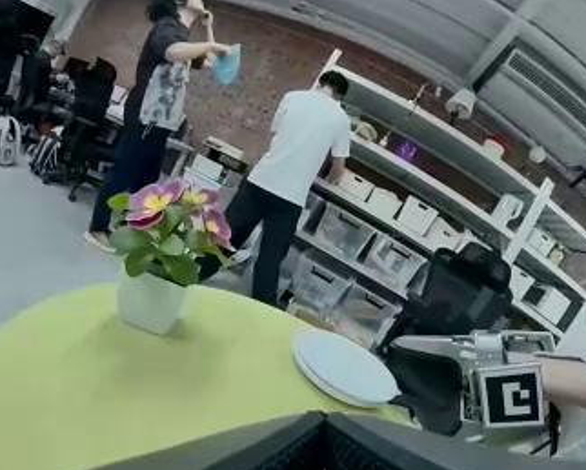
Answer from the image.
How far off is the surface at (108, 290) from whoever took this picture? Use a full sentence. From where the picture was taken, the surface at (108, 290) is about 28.3 cm away.
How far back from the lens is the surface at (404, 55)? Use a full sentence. The surface at (404, 55) is at a depth of 235.9 cm.
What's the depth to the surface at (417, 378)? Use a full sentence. The camera is separated from the surface at (417, 378) by 95.1 cm.
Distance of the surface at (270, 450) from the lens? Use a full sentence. The z-distance from the camera to the surface at (270, 450) is 6.3 cm.
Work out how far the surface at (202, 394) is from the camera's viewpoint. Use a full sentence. From the lens, the surface at (202, 394) is about 21.0 cm away.
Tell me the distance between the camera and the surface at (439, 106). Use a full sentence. In this image, the depth of the surface at (439, 106) is roughly 237.4 cm.
